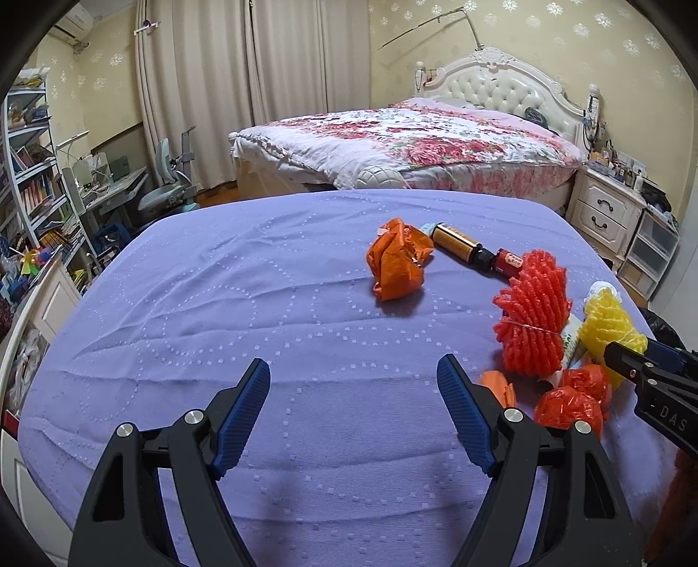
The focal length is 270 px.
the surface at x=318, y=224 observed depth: 33 centimeters
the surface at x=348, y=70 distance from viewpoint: 220 centimeters
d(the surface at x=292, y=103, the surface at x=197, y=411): 294 centimeters
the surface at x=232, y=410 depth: 8 centimeters
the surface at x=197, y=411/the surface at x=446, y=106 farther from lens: the surface at x=446, y=106
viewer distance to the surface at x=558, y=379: 13 centimeters
